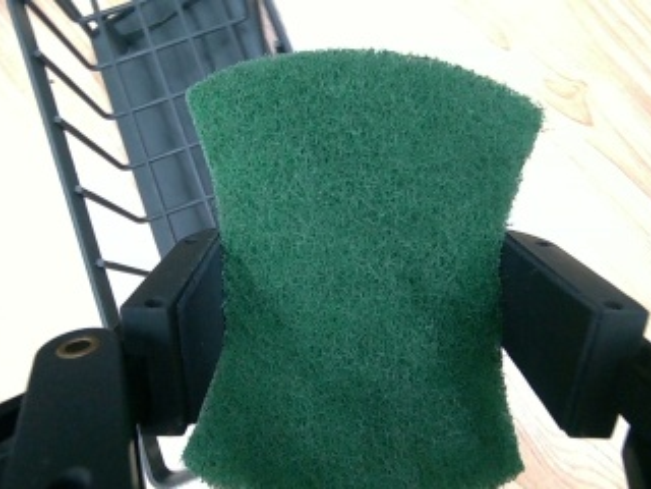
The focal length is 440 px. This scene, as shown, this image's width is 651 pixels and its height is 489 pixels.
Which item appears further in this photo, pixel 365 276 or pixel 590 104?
pixel 590 104

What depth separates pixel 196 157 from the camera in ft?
0.81

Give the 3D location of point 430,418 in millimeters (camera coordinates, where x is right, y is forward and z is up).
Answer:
(21, 87, -34)

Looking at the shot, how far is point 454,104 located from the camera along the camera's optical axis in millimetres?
84

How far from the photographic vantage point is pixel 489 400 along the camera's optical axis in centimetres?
9.1

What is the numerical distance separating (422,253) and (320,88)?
0.04m

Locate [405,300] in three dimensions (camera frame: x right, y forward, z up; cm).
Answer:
(1.6, 8.6, -1.1)

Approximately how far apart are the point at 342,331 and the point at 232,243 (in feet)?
0.09

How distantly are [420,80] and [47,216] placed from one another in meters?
0.24

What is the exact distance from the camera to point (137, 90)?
25.6cm

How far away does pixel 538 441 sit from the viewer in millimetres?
235

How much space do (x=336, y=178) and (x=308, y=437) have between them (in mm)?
51

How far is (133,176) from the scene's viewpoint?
0.827 ft

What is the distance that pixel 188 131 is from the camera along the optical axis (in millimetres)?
250

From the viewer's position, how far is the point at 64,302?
241 millimetres

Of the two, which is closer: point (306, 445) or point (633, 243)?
point (306, 445)
